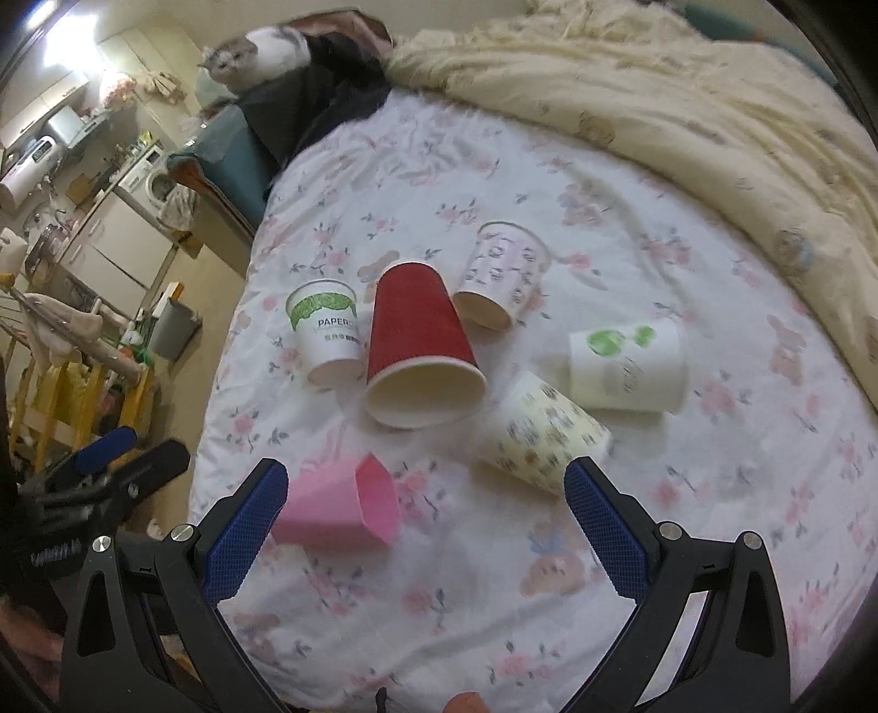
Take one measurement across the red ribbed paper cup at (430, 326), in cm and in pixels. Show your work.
Actual size: about 12.8 cm
Endpoints: (423, 426), (435, 270)
Size in pixels = sqrt((435 - 423)^2 + (426 - 270)^2) = 156 px
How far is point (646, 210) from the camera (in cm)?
27.1
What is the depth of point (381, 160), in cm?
46.4
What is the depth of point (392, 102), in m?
0.611
